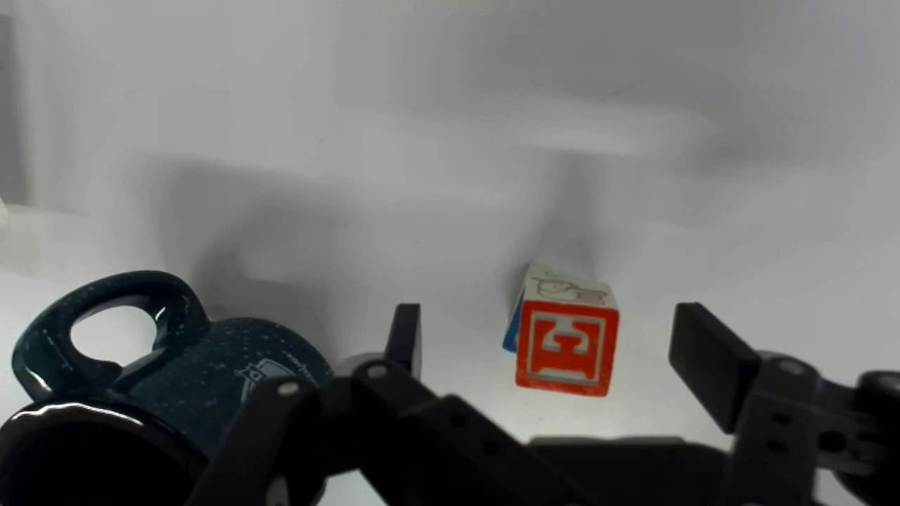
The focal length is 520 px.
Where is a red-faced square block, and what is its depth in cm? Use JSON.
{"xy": [567, 331], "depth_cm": 16.1}
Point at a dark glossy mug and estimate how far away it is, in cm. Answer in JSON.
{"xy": [123, 426], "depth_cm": 16.2}
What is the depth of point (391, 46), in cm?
21.0
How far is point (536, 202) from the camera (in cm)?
21.4
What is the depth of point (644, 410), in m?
0.225
